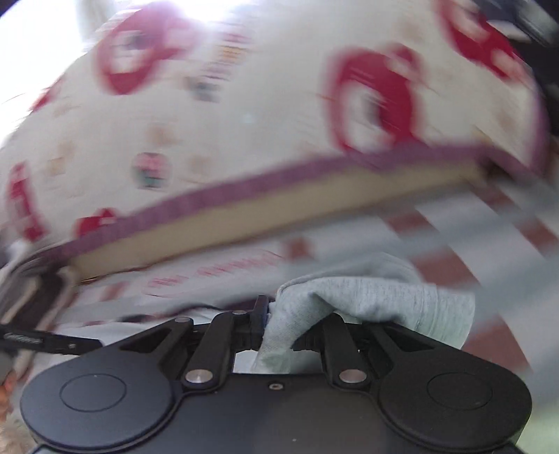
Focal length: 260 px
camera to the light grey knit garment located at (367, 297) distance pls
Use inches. 3.4
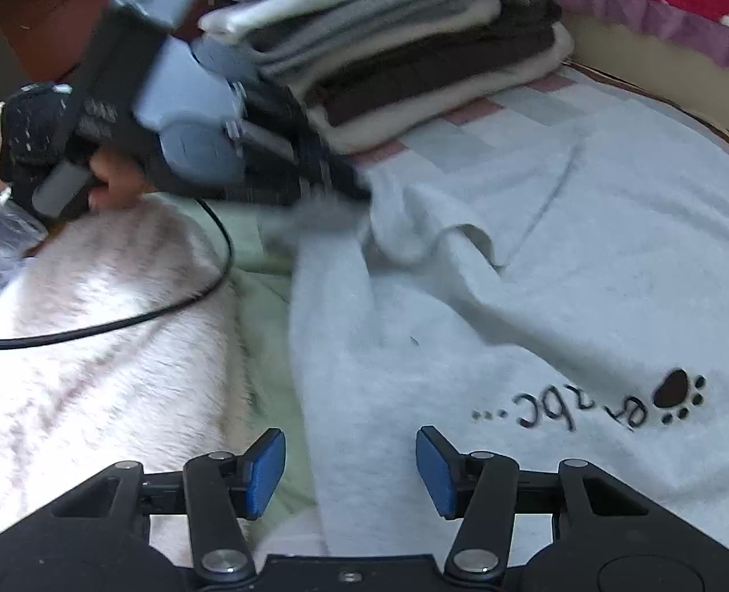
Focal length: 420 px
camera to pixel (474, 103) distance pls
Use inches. 18.8
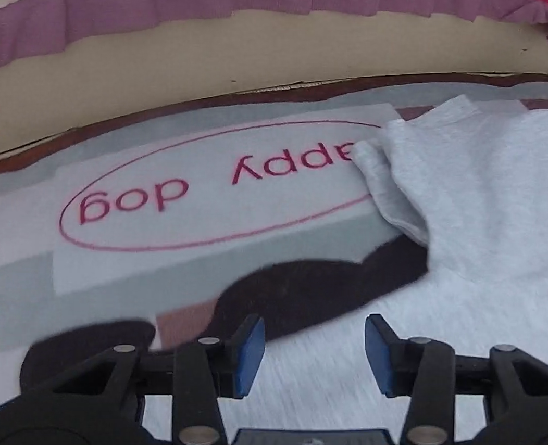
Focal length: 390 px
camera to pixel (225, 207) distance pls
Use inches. 10.2
